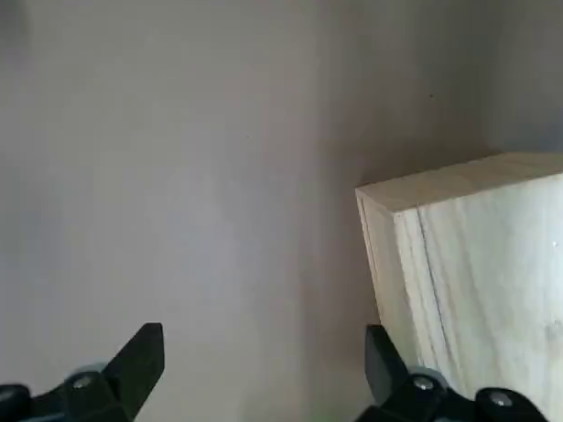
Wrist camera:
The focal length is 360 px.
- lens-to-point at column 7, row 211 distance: 603 mm.
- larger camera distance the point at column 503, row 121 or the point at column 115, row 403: The point at column 503, row 121.
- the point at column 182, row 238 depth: 609 mm.
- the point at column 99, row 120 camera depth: 574 mm.
